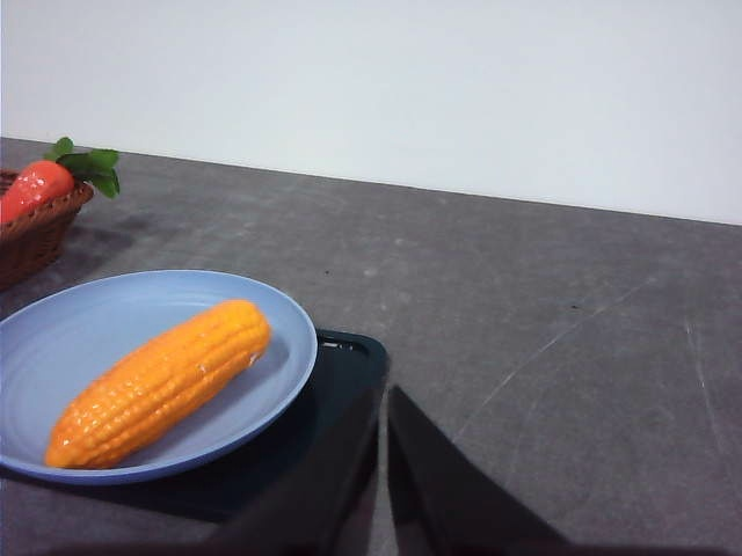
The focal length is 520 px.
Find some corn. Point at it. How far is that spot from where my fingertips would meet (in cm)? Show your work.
Where the fingertips would meet: at (384, 401), depth ≈ 12.3 cm
Corn: at (171, 375), depth ≈ 27.5 cm
Forward = object depth − fingertip depth = 27.5 − 12.3 = 15.2 cm
Right of the fingertips ≈ -11.1 cm
Down from the fingertips ≈ 2.3 cm
Distance = √(forward² + right² + down²) = √(15.2² + (-11.1)² + 2.3²) = 19.0 cm
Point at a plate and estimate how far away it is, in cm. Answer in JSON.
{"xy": [63, 341], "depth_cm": 35.3}
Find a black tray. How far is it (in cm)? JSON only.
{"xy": [212, 491], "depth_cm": 26.4}
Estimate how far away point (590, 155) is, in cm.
70.2
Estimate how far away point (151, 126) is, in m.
0.79
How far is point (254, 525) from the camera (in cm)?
6.8
